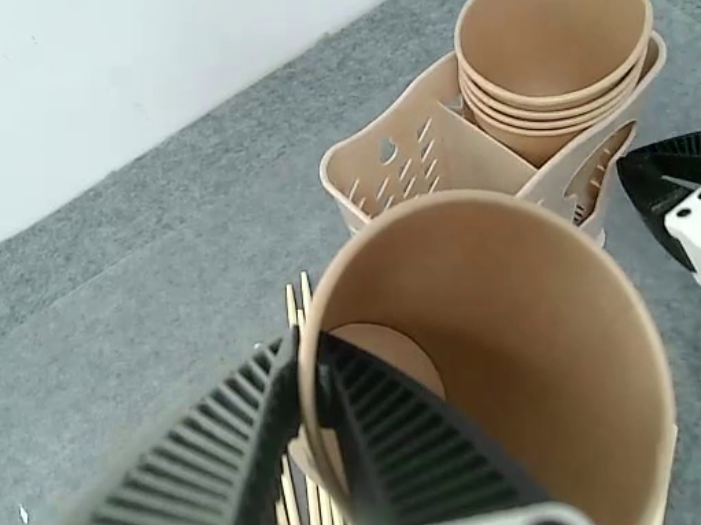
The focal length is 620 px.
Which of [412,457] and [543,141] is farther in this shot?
[543,141]

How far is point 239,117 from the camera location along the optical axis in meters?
0.52

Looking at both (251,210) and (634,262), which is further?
(251,210)

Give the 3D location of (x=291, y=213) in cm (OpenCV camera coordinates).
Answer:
(-4.4, -3.7, 45.9)

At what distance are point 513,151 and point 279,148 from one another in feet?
0.76

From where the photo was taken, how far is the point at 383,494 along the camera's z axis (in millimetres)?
87

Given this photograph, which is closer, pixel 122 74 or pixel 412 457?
pixel 412 457

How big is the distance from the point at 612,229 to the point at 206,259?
28.0 cm

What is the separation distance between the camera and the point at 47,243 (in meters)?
0.50

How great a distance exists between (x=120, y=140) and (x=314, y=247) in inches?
7.74

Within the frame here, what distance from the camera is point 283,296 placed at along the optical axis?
0.43 meters

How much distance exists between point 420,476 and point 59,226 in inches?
19.13

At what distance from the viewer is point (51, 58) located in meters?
0.43

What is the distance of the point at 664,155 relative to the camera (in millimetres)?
282

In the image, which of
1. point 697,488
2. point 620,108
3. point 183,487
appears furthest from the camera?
point 697,488

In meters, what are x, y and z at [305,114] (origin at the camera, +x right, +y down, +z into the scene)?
(-0.037, -0.121, 0.503)

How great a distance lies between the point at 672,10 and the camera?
0.47 m

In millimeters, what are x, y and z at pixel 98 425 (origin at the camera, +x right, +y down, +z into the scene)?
(-166, 107, 411)

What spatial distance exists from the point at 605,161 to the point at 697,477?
17.0cm

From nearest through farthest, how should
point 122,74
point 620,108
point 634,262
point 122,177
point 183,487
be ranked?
point 183,487 < point 620,108 < point 634,262 < point 122,74 < point 122,177

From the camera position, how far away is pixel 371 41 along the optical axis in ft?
1.73

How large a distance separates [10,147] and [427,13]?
1.151ft

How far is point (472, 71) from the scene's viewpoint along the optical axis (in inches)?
11.25
